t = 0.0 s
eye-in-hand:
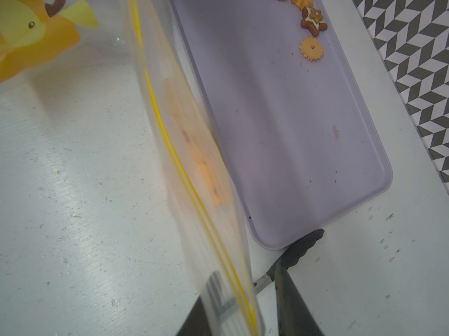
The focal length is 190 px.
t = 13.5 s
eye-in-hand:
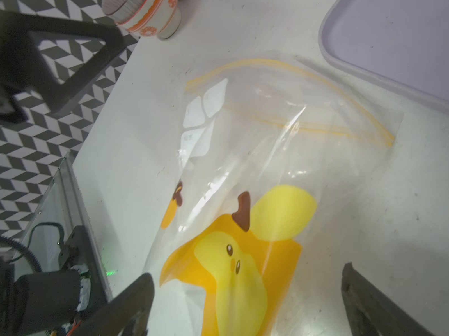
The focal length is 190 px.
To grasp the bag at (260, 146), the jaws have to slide right.
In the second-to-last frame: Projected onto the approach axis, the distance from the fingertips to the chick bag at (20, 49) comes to 13.9 centimetres.
